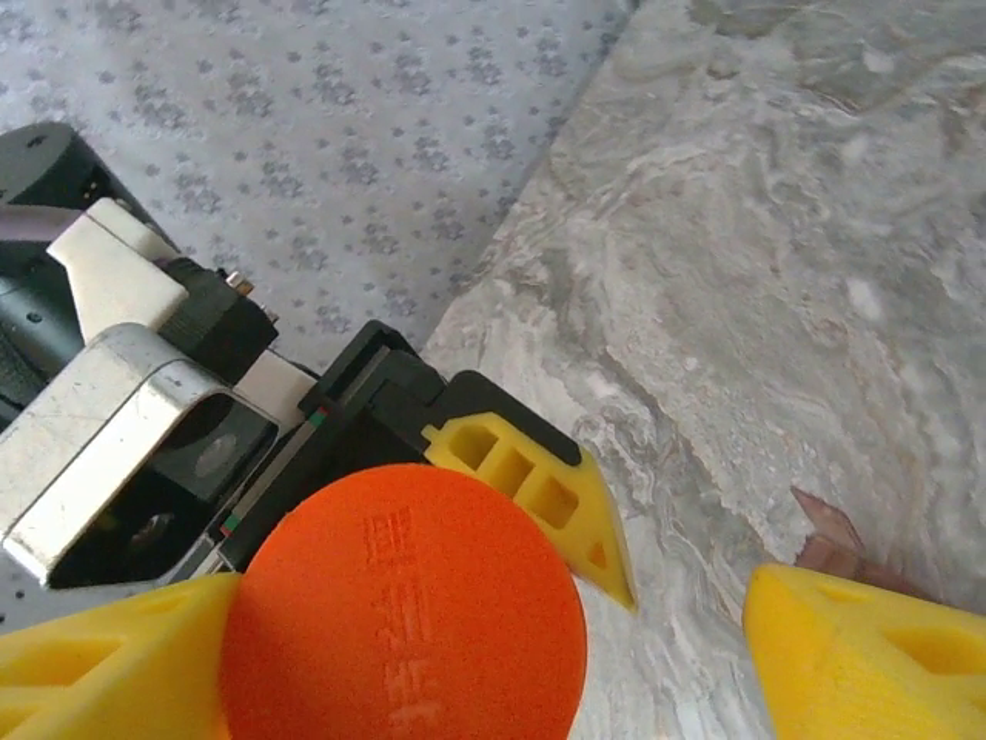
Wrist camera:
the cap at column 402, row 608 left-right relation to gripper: left
